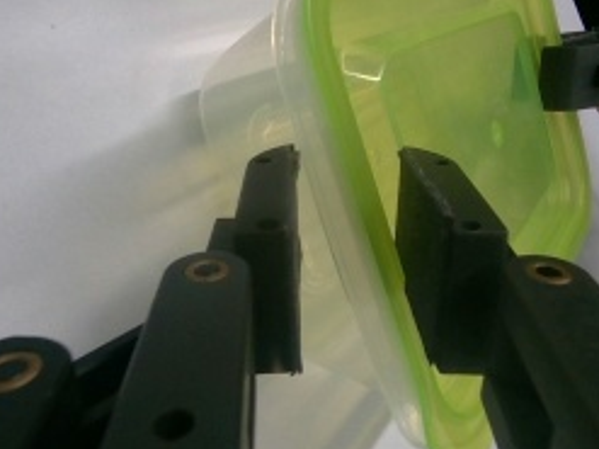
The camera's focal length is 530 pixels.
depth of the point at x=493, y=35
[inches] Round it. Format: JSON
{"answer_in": 7}

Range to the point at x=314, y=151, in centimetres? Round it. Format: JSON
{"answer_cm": 10}

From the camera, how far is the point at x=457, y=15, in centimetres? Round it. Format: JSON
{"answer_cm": 17}

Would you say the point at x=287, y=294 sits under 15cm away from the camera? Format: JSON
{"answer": true}

